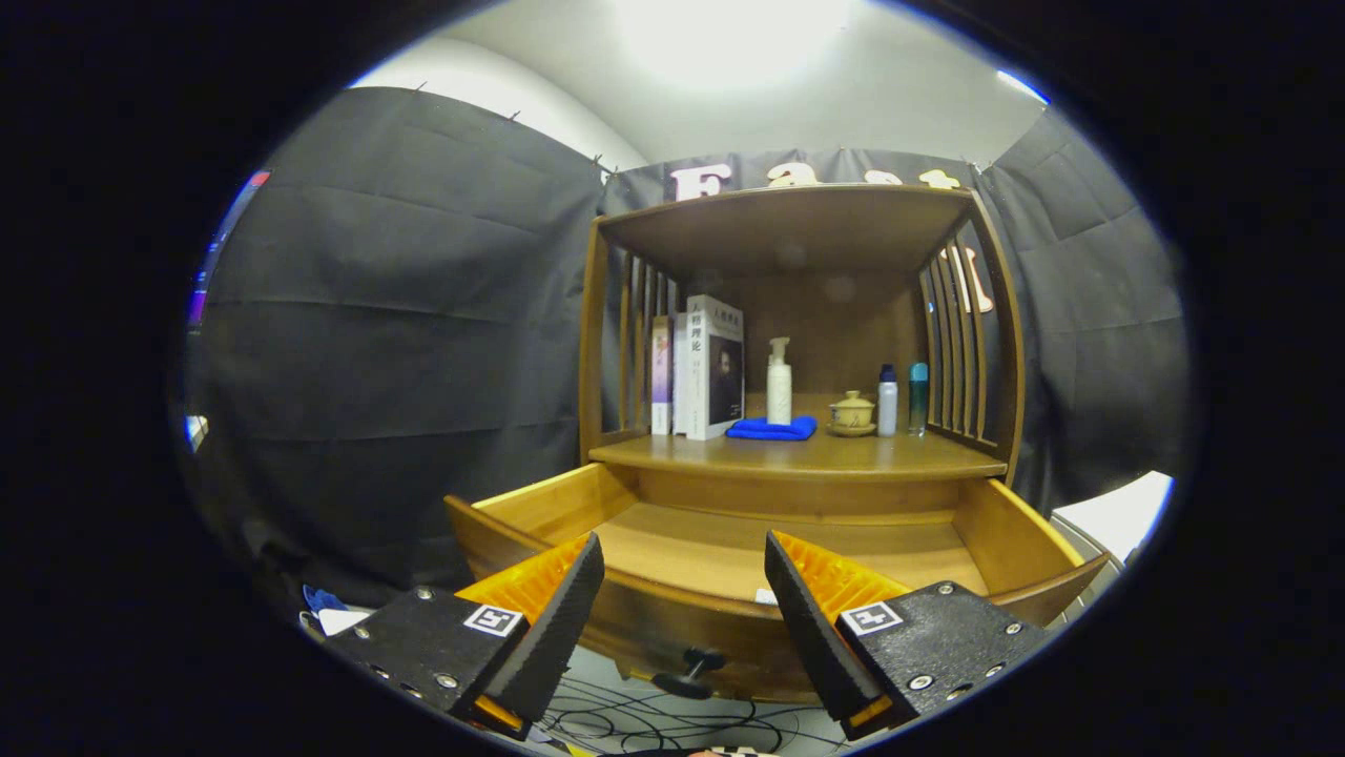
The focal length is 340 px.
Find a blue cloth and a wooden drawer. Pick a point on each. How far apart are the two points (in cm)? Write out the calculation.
Blue cloth: at (749, 429), depth ~ 56.3 cm
Wooden drawer: at (931, 532), depth ~ 32.4 cm
Difference in the image plane ~ 25.4 cm
Depth difference = 56.3 - 32.4 = 23.9 cm
Total distance = sqrt(difference in the image plane**2 + depth difference**2) = sqrt(25.4**2 + 23.9**2) = 34.9 cm
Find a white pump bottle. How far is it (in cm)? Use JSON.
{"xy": [778, 371], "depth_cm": 59.1}
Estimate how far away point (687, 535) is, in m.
0.405
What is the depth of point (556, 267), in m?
1.091
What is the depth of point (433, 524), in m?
0.688
